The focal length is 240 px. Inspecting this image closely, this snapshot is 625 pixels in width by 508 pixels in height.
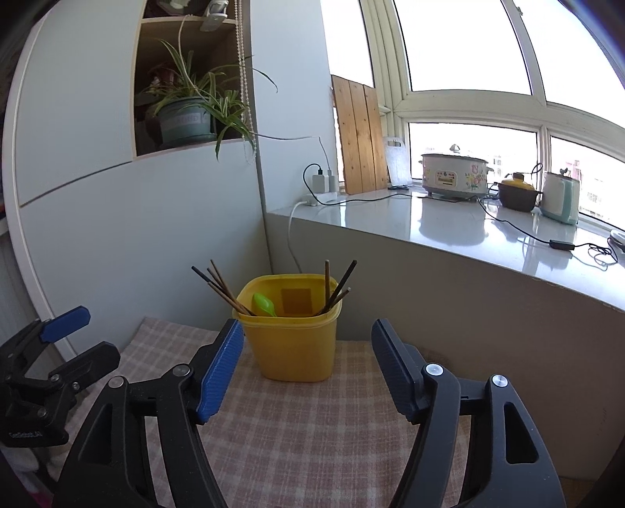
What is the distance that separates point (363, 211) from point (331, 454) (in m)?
0.501

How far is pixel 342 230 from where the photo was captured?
1.481 ft

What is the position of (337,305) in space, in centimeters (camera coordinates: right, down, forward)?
(3.7, 5.7, 29.8)

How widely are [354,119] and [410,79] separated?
46.0 cm

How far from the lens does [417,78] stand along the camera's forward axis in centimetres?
78.2

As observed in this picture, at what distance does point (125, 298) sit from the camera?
434mm

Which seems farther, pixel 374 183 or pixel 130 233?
pixel 374 183

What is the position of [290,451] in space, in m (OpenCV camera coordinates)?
(-0.022, 0.243, 0.232)

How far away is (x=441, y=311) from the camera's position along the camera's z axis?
0.339 metres

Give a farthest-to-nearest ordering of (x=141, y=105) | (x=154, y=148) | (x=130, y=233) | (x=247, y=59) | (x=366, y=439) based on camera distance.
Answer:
(x=141, y=105) > (x=154, y=148) > (x=247, y=59) > (x=130, y=233) > (x=366, y=439)

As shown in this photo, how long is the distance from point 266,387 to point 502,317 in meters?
0.374

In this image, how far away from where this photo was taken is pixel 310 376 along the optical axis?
0.333 m

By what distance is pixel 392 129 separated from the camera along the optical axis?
0.963 metres

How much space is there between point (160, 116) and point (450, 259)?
67.4 cm

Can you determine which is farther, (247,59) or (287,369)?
(247,59)

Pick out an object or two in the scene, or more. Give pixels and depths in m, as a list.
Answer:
- yellow container (291, 344): 0.298 m
- green spoon (263, 304): 0.364 m
- checked cloth (312, 437): 0.251 m

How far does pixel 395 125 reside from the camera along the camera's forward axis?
0.950 meters

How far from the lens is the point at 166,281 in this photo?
0.503 m
